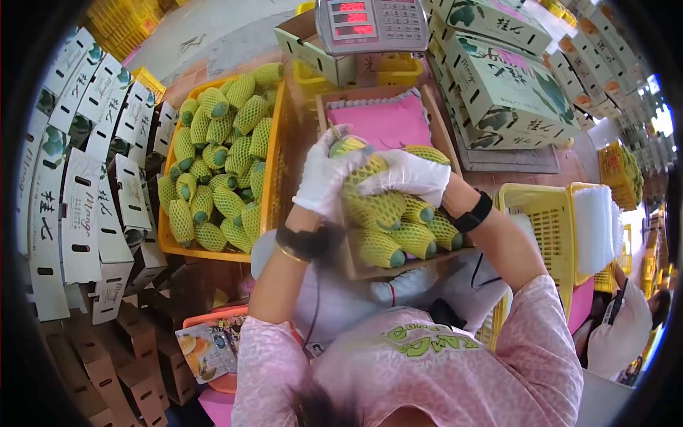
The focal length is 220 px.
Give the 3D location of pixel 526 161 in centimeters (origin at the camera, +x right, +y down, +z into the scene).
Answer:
(72.6, -21.9, 65.2)

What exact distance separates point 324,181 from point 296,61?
1.846ft

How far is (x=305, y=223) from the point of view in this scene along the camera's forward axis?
264 millimetres

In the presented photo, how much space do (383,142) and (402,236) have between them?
0.247 metres

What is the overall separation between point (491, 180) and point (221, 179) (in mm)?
1057

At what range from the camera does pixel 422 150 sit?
45.1 cm

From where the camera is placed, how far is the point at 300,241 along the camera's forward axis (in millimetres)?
294

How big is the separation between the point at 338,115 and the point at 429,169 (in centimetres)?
34.9

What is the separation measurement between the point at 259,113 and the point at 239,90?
0.316 feet

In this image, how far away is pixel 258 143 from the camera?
544 millimetres

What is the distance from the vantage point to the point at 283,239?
281 mm

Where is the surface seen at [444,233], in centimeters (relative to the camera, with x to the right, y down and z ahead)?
(20.2, 3.9, 43.1)

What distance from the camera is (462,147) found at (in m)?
0.626

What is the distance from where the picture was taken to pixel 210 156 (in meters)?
0.517

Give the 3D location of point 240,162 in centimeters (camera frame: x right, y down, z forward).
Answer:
(-30.3, -14.6, 54.2)

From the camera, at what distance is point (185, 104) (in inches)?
19.15

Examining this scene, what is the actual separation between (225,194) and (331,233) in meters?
0.402

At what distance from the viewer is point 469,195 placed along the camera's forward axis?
240 mm
